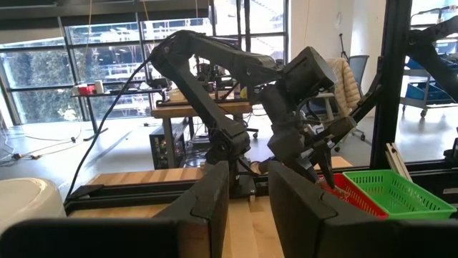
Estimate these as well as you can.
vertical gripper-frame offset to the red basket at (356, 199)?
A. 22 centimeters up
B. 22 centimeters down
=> B.
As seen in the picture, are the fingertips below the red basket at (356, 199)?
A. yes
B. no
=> B.
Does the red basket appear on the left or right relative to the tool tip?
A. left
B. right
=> B.
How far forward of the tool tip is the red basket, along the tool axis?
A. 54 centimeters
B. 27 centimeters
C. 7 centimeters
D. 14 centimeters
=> B.
